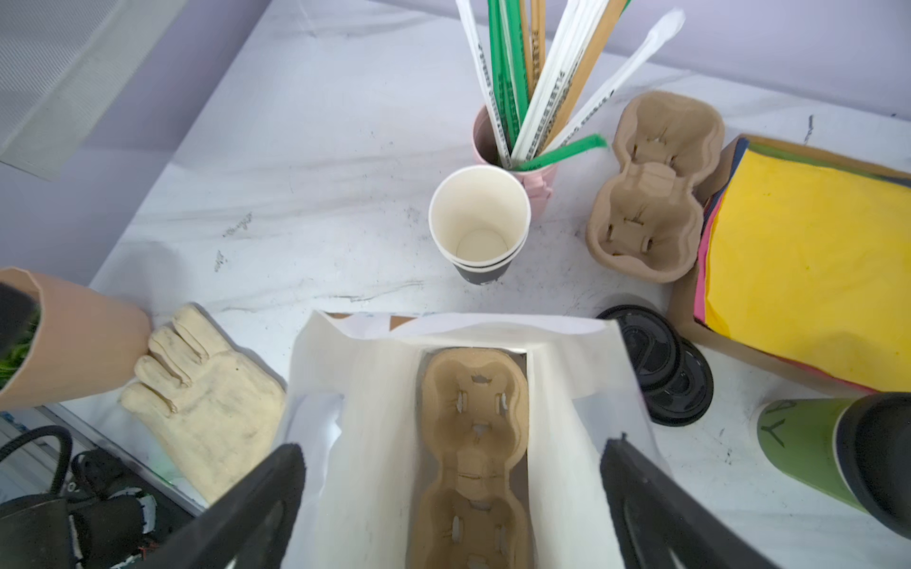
Considering only the image's vertical axis, the way the brown pulp cup carrier at x=643, y=230 lies from the cardboard box at x=681, y=318 is up.
On the horizontal axis of the image, the gripper is positioned relative to the cardboard box at x=681, y=318 on the left.
The correct sideways move for the gripper to avoid the brown pulp cup carrier at x=643, y=230 is to the left.
